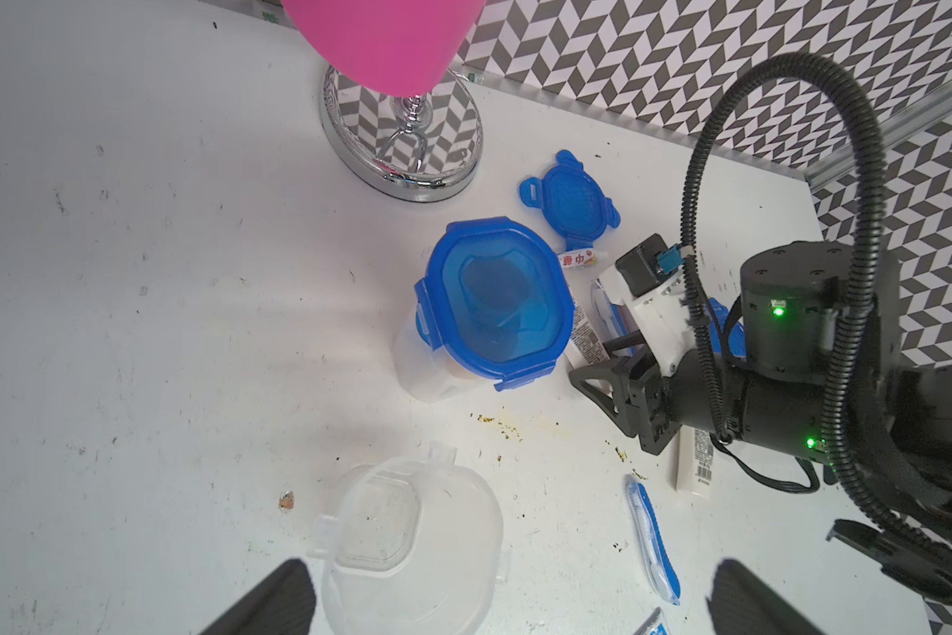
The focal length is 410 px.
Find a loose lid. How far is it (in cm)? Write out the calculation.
Position in the image: (570, 199)
Opposite edges: (545, 174), (598, 238)
Apparent span = sqrt((598 - 545)^2 + (238 - 174)^2) = 83 px
Physical span: about 8.7 cm
Depth = focal length * physical span / apparent span = 410 * 8.7 / 83 = 43.0 cm
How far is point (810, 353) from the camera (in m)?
0.235
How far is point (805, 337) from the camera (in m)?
0.231
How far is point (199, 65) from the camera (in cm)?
32.8
